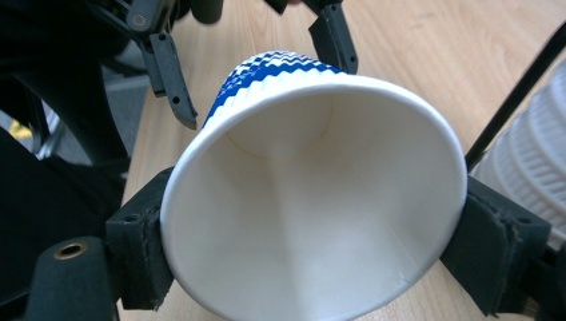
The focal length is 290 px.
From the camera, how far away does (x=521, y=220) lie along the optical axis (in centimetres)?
6.1

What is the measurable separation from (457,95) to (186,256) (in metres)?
0.268

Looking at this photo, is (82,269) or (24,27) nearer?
(82,269)

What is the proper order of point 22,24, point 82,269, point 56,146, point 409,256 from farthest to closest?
point 56,146
point 22,24
point 409,256
point 82,269

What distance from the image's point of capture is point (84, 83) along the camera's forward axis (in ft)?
1.247

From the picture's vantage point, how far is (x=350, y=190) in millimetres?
98

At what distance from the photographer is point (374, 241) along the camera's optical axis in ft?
0.296

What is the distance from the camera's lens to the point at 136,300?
0.065 metres

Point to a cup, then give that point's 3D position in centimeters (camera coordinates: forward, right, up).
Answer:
(314, 201), at (10.2, 1.1, -1.4)

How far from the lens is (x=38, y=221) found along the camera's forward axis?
0.759ft

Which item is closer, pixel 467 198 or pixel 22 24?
pixel 467 198

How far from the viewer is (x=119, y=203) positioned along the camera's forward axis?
0.946 ft

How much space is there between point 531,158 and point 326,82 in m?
0.119

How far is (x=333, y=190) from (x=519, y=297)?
0.179 feet

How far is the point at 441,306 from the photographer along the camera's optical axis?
162 mm

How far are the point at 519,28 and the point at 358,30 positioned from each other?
0.166m

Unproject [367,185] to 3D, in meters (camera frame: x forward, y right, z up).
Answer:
(0.094, 0.028, -0.008)

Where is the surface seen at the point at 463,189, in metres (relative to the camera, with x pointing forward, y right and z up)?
(0.070, 0.044, -0.007)
